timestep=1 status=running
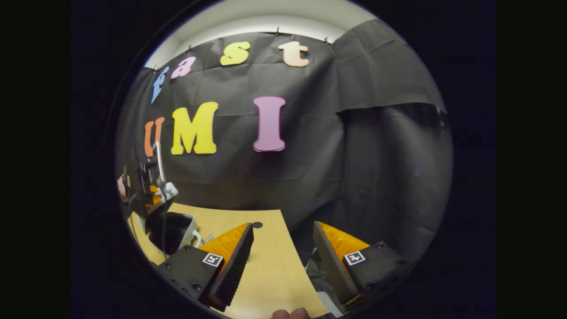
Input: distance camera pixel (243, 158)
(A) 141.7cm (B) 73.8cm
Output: (B)
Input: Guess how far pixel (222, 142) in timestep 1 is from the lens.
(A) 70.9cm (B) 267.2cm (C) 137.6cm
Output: (A)
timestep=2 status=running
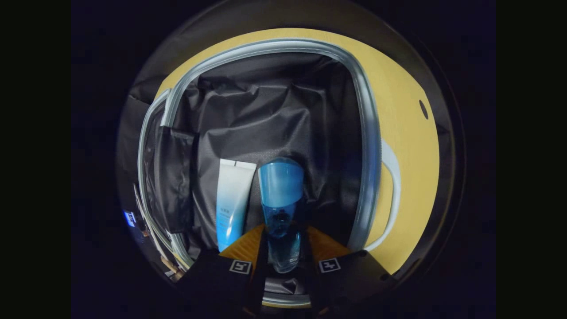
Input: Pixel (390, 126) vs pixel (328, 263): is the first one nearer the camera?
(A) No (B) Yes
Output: (A)
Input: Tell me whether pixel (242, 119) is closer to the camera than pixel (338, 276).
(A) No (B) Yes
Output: (A)
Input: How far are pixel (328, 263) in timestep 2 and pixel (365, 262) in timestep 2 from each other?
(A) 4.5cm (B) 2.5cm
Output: (B)
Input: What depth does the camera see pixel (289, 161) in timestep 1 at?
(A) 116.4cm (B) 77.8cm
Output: (B)
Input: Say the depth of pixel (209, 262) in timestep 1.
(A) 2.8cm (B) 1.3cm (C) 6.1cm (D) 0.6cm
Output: (C)
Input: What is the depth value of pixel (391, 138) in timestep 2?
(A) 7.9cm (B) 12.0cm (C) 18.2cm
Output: (C)
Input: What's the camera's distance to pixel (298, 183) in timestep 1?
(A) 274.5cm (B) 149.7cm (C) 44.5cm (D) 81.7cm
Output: (D)
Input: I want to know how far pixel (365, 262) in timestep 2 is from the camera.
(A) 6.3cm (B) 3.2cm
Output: (A)
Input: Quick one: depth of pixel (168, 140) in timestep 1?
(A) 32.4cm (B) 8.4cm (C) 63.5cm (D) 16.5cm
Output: (C)
